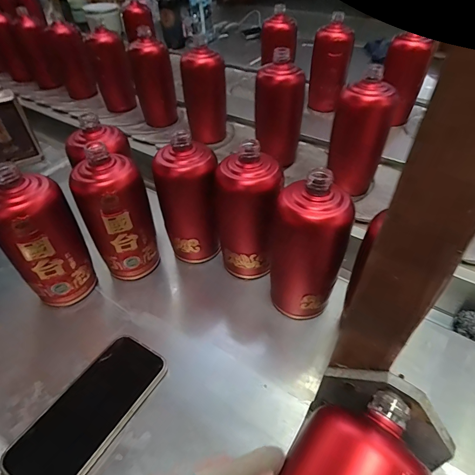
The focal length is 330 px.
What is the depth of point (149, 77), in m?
0.68
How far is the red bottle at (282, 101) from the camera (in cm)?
57.3
